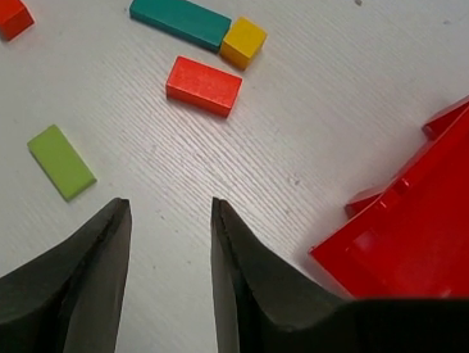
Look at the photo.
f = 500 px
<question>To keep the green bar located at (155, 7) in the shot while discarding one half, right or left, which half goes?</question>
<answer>right</answer>
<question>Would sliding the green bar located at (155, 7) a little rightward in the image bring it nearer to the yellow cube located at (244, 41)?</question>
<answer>yes</answer>
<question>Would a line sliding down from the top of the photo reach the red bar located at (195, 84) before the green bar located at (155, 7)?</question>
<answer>no</answer>
